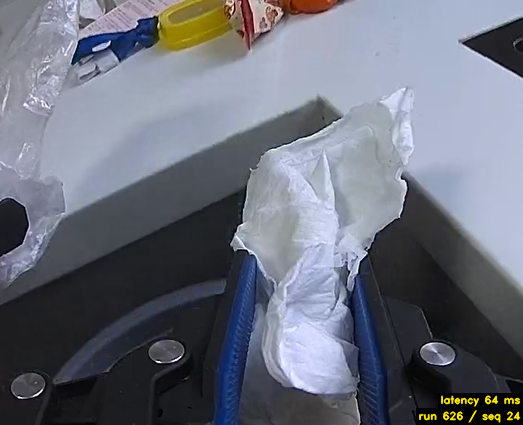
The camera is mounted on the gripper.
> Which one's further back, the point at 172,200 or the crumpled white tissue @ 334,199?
The point at 172,200.
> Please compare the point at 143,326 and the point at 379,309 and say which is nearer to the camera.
The point at 379,309.
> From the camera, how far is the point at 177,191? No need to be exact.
24 cm.
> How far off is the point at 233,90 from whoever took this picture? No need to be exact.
27 cm.
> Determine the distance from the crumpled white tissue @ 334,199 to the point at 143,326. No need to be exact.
17 cm.
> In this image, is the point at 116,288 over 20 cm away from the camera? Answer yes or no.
Yes.
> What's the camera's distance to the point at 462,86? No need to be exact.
21 cm.
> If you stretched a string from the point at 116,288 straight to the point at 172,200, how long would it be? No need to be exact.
8 cm.
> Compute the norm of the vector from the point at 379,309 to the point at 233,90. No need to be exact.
20 cm.
